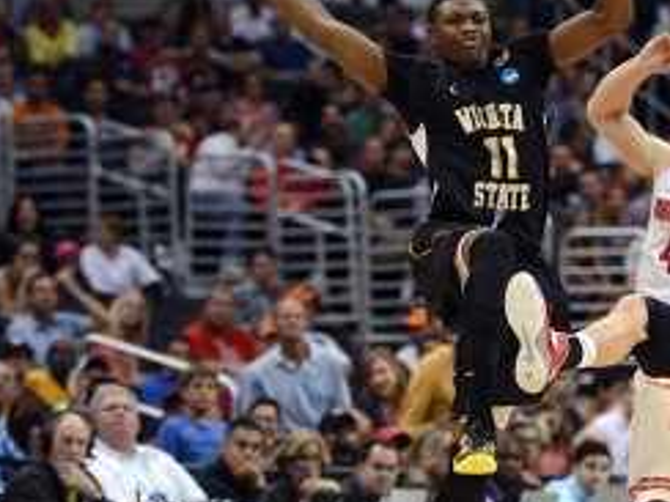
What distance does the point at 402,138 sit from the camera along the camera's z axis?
24245 millimetres

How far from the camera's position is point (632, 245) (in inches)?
869

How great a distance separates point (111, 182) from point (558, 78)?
4.80 m

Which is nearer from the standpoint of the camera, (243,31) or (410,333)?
(410,333)

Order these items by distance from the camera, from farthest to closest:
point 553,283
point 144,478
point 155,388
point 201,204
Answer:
point 201,204, point 155,388, point 144,478, point 553,283

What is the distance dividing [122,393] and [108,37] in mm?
9931

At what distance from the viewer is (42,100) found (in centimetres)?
2344

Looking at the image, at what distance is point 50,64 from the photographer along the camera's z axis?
2504cm

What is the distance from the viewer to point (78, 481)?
15.3 metres

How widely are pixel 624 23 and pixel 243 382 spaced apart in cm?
806

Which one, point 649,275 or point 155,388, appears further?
point 155,388

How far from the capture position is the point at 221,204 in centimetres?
2317

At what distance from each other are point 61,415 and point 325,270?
8227 mm

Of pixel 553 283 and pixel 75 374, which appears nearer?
pixel 553 283

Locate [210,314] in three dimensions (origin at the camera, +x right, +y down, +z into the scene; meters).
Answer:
(-0.87, 0.44, 20.24)

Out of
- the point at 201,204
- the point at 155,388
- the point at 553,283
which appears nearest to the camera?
the point at 553,283

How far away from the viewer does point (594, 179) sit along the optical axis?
2390 centimetres

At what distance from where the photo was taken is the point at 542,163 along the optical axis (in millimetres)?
11683

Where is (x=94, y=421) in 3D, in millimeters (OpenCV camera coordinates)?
(-1312, 932, 15903)

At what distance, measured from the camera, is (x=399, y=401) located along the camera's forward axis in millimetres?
19295

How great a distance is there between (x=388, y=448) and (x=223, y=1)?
479 inches

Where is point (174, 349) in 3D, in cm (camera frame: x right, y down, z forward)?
(-112, 69, 2033)

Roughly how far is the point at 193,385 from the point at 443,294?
6.24 m
